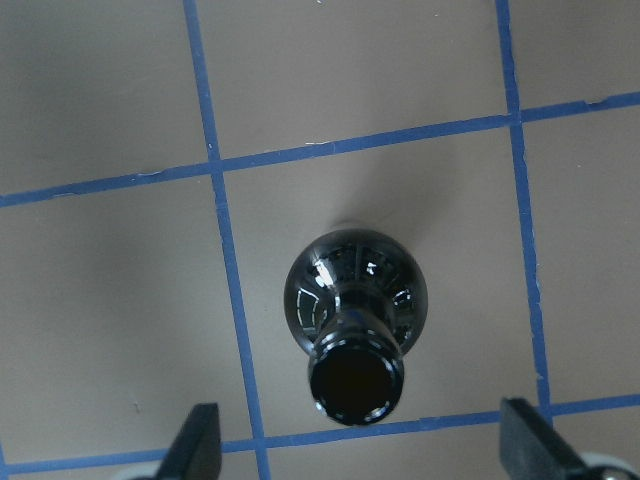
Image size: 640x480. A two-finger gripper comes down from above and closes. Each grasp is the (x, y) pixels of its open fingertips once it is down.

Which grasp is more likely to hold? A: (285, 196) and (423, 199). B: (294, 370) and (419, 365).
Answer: B

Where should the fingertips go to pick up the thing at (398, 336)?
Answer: [[274, 336], [437, 337]]

